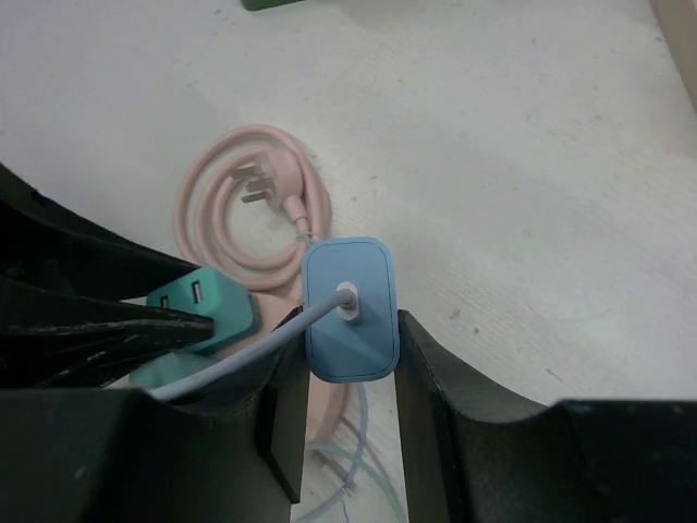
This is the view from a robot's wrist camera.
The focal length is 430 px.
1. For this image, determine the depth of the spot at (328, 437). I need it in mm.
around 253 millimetres
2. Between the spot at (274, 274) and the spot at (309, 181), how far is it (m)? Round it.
around 0.06 metres
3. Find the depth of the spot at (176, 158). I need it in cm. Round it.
around 31 centimetres
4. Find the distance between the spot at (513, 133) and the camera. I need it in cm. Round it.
around 27 centimetres
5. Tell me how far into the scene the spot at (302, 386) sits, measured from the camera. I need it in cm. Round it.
around 12 centimetres
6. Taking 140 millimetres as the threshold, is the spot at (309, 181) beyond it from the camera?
yes
